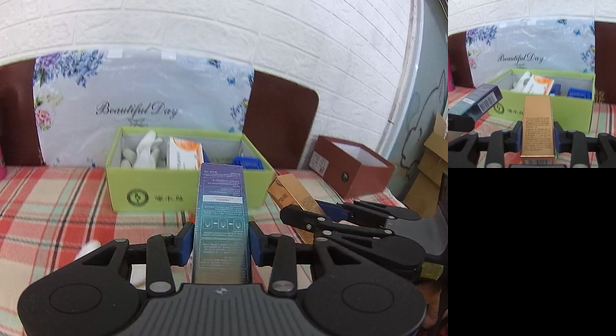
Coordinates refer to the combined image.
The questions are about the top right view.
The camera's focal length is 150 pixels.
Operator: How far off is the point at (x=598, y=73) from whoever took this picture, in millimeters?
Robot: Depth: 400 millimeters.
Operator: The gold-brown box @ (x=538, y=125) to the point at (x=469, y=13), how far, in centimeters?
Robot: About 58.8 centimeters.
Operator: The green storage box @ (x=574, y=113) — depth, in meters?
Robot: Its depth is about 0.291 meters.
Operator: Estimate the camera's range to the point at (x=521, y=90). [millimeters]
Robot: It's 438 millimeters away.
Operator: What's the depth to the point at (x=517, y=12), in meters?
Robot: Roughly 0.456 meters.
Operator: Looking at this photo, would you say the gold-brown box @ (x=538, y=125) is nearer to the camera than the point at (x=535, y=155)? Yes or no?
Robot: no
